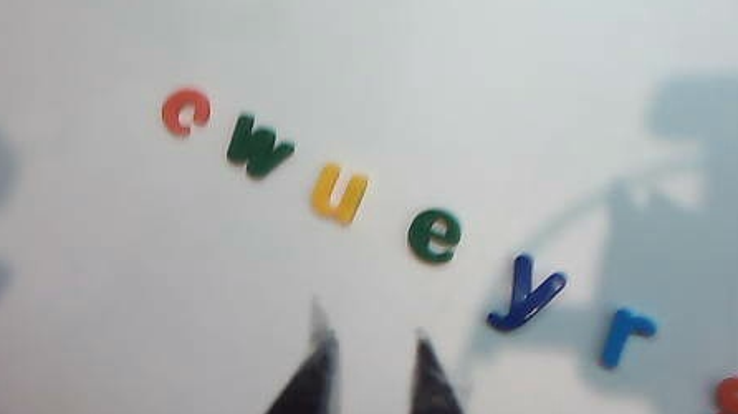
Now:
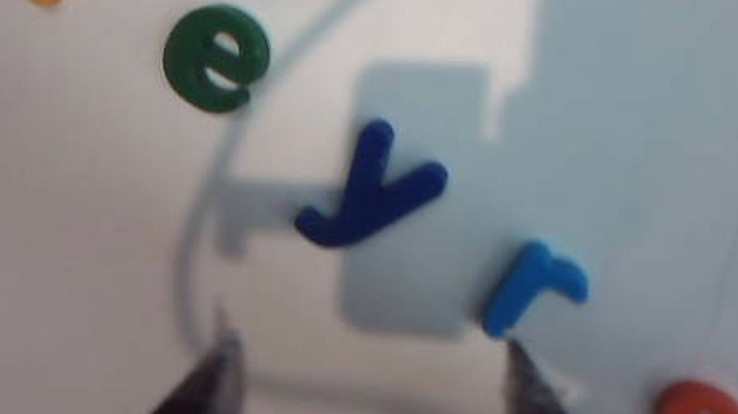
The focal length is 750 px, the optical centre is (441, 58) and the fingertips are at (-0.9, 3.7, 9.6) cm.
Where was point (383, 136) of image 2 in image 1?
[526, 262]
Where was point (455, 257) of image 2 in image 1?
[579, 327]
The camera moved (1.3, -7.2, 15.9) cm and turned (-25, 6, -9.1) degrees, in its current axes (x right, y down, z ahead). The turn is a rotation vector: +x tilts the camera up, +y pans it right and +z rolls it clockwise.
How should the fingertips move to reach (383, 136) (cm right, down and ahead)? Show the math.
In image 1: (526, 262)
Lens distortion: small
Without the rotation = (526, 262) rotated by (25, -6, 9.1) degrees = (439, -66)
Parallax in y = -66 - 136 = -202 px
Pixels from centre = -66 - 58 = -124 px
Depth = (focal length × move down - pixels from centre × move ahead) / parallax = (750 × (-7.2) - (-124) × 15.9) / (-202) = (-5400 - (-1971.6)) / (-202) = -3428.4 / (-202) = 17.0 cm
Right of the camera = (x - centre x) × depth / focal length = (383 - 441) × 17.0 / 750 = -1.3 cm
Down from the camera = (y - centre y) × depth / focal length = (136 - 58) × 17.0 / 750 = 1.8 cm
Offset = (right, down, depth) - fingertips = (-1.3, 1.8, 17.0) - (-0.9, 3.7, 9.6) = (-0.4, -1.9, 7.4) cm
Would closing now pinch that exact spot? no
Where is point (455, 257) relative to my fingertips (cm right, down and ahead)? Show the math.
In image 1: (579, 327)
Lens distortion: small
Without the rotation = (579, 327) rotated by (25, -6, 9.1) degrees = (477, 0)
Parallax in y = 0 - 257 = -257 px
Pixels from centre = 0 - 58 = -58 px
Depth = (focal length × move down - pixels from centre × move ahead) / parallax = (750 × (-7.2) - (-58) × 15.9) / (-257) = (-5400 - (-922.2)) / (-257) = -4477.8 / (-257) = 17.4 cm
Right of the camera = (x - centre x) × depth / focal length = (455 - 441) × 17.4 / 750 = 0.3 cm
Down from the camera = (y - centre y) × depth / focal length = (257 - 58) × 17.4 / 750 = 4.6 cm
Offset = (right, down, depth) - fingertips = (0.3, 4.6, 17.4) - (-0.9, 3.7, 9.6) = (1.2, 0.9, 7.8) cm
Would closing now pinch that exact spot? no
